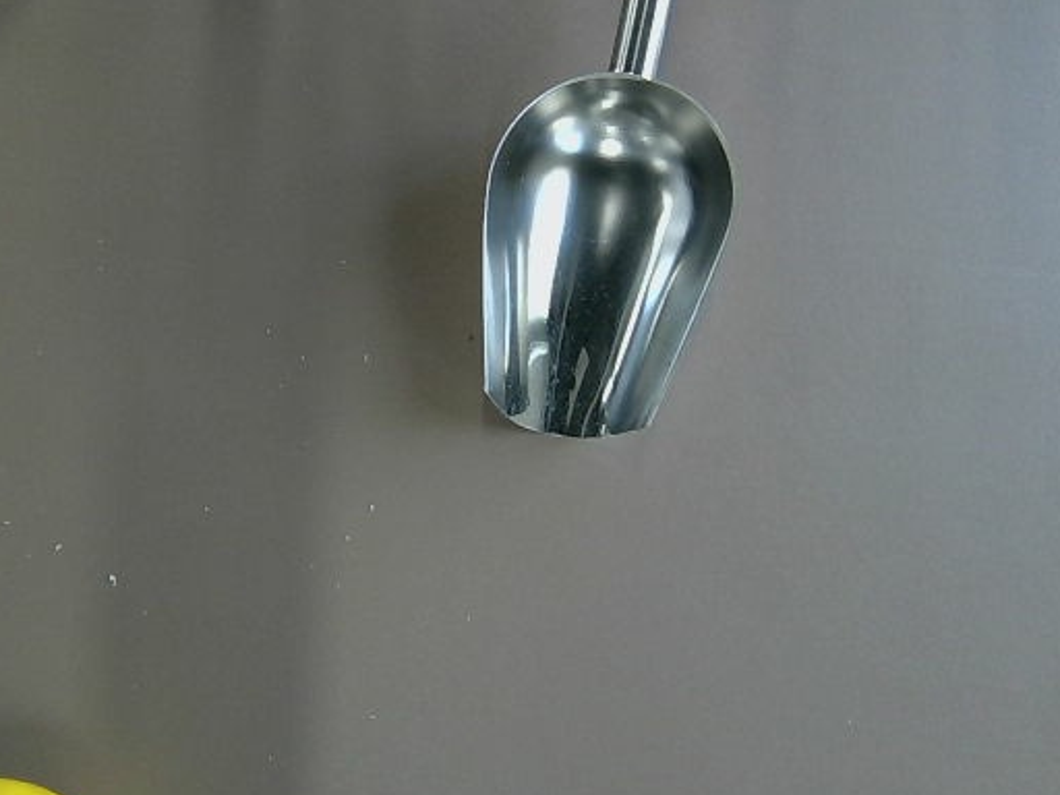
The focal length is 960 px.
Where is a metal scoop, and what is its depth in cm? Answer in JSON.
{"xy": [607, 187], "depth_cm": 38.6}
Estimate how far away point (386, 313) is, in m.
0.410
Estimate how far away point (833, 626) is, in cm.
40.0
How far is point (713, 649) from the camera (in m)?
0.400
